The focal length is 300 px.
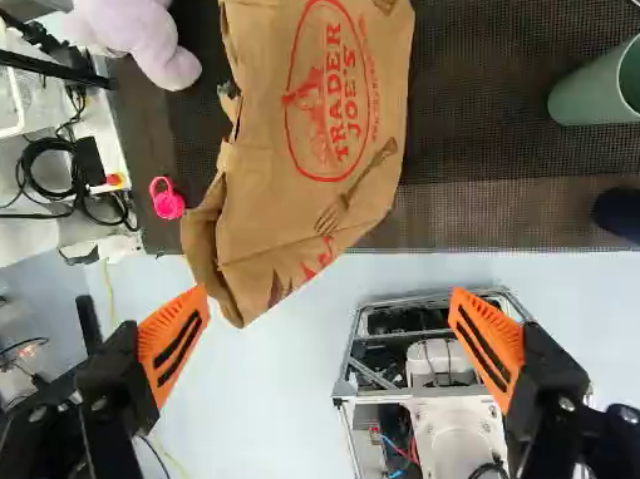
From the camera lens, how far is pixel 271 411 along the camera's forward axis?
1.575 meters

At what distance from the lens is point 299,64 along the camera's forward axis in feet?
0.879

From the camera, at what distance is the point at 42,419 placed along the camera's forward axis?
0.102 meters

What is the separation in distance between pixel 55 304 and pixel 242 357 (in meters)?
1.172

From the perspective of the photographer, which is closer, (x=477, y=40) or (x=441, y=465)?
(x=477, y=40)

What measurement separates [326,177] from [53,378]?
2473 mm

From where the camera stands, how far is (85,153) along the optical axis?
2.643ft

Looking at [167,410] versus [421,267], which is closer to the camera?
[421,267]

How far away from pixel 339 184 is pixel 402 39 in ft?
0.818

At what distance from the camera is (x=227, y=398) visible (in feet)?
5.319

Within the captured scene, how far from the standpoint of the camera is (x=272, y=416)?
1581mm

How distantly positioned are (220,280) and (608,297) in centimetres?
140.8

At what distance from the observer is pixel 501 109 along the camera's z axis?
0.446m

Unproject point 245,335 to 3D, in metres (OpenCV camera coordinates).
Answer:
(-0.366, 0.476, 1.503)

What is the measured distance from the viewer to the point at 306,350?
4.716 feet

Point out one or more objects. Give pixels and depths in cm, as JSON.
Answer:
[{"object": "paper bag", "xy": [318, 104], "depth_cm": 32.0}]

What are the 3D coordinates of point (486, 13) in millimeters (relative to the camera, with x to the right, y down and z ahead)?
(247, -337, 419)

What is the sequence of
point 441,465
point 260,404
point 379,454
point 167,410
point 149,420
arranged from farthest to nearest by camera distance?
point 167,410
point 260,404
point 379,454
point 441,465
point 149,420
